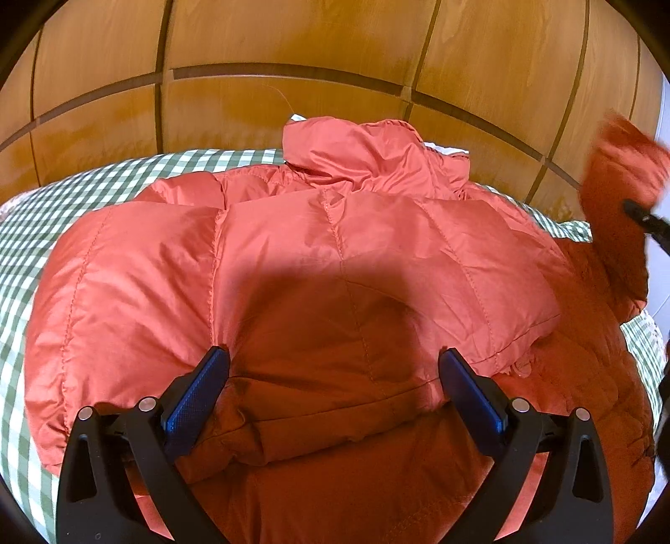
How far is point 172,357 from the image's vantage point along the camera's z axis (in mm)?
92

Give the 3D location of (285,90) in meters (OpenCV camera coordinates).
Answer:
(-0.069, -0.268, 0.286)

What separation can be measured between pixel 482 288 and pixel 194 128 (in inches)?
16.36

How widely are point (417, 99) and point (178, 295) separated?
1.343 ft

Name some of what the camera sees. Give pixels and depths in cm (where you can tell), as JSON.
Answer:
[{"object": "wooden panelled headboard", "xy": [268, 50]}, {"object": "green-and-white checked sheet", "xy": [29, 234]}, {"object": "puffy orange-red quilted nylon jacket", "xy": [318, 268], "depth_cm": 13.1}]

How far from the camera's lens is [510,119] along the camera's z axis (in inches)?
12.49

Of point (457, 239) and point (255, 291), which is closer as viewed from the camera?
point (255, 291)

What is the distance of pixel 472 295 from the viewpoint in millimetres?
133

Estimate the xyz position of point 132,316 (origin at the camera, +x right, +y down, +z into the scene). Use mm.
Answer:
(-92, 16, 90)

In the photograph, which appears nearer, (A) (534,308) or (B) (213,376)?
(B) (213,376)

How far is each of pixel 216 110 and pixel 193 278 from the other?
313 millimetres

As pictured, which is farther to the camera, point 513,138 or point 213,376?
point 513,138

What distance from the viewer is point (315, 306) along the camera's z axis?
11.9 centimetres

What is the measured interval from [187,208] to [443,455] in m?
0.20

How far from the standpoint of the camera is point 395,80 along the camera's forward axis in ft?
0.94

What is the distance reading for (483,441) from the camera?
0.06m

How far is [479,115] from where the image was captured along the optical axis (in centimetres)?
32.3

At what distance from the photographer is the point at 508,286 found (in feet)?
0.46
